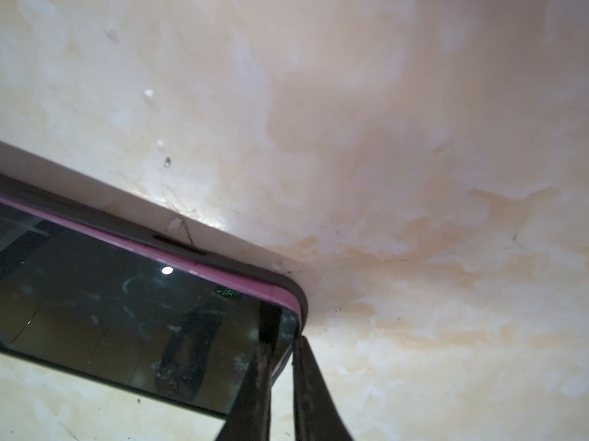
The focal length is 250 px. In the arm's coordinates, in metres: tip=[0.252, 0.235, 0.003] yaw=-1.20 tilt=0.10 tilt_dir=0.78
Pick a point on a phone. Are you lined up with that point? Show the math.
Phone: pixel (65, 287)
Going straight down, the gripper lands at: (276, 346)
Gap right in the picture ≈ -0.075 m
Gap up in the picture ≈ 0.024 m
Picture right, in the arm's axes = (cos(yaw), sin(yaw)) = (cos(-1.20), sin(-1.20)) = (0.362, -0.932)
Picture up, in the arm's axes = (-sin(yaw), cos(yaw)) = (0.932, 0.362)
Move = gap right * picture right + gap up * picture up = -0.075 * (0.362, -0.932) + 0.024 * (0.932, 0.362) = (-0.005, 0.079) m
New position = tip + move = (0.252, 0.235) + (-0.005, 0.079) = (0.247, 0.314) m
Distance to move = sqrt((-0.005)^2 + 0.079^2) = 0.079 m
Lined up (within 0.02 m)? 0.079 >= 0.02, so no
